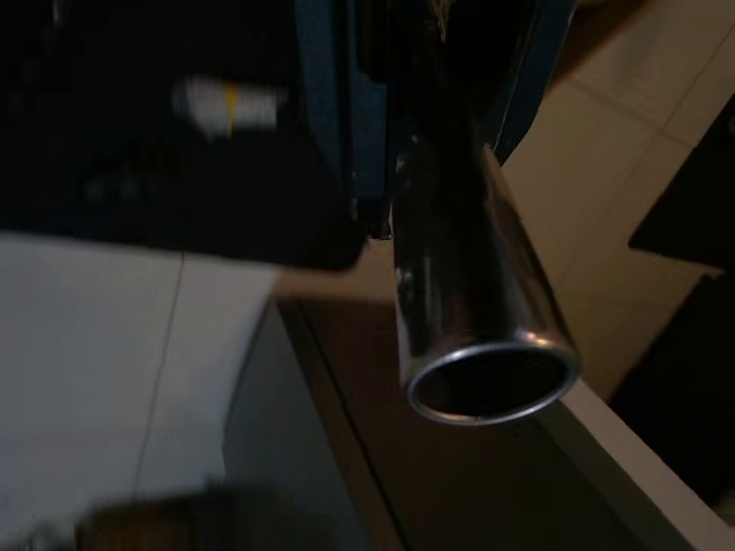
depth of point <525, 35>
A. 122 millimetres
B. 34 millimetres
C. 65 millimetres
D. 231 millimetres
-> C.
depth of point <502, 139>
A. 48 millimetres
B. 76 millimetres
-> B.
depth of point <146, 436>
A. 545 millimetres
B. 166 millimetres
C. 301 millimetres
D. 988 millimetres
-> D.
